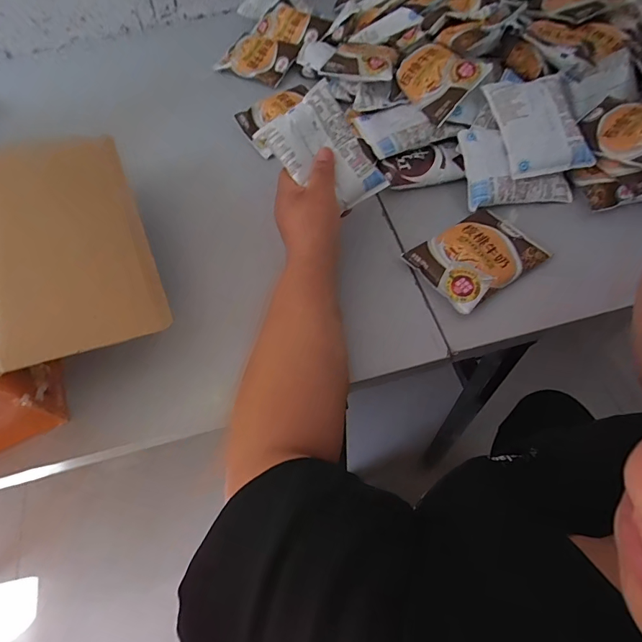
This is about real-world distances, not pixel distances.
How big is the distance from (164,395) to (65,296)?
132 mm

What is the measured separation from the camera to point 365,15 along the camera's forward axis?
64.8 centimetres

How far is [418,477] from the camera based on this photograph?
3.355 ft

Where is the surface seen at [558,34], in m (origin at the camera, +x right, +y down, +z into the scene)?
(0.291, -0.350, 0.521)

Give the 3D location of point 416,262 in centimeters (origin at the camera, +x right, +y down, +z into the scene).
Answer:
(10.5, -6.4, 46.7)

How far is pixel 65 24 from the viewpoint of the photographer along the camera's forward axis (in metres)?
0.763

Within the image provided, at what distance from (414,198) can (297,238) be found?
21.4cm

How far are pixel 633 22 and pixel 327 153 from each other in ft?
1.722

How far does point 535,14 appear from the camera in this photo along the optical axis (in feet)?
1.989

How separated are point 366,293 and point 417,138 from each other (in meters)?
0.233

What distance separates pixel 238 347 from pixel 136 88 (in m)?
0.696

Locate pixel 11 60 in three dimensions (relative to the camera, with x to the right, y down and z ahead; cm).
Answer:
(-57.0, -48.1, 78.4)

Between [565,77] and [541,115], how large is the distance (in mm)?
74

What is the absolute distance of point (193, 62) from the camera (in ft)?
2.797

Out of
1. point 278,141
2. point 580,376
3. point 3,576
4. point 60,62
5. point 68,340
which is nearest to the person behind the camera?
point 68,340

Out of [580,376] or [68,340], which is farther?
[580,376]

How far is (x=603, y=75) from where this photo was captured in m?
0.521

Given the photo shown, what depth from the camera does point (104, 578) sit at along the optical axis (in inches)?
41.64

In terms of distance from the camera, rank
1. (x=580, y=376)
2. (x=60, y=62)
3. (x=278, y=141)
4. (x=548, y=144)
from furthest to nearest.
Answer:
1. (x=60, y=62)
2. (x=580, y=376)
3. (x=548, y=144)
4. (x=278, y=141)

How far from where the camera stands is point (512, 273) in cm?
45.7

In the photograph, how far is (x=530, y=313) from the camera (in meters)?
0.443

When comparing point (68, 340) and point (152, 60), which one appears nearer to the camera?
point (68, 340)
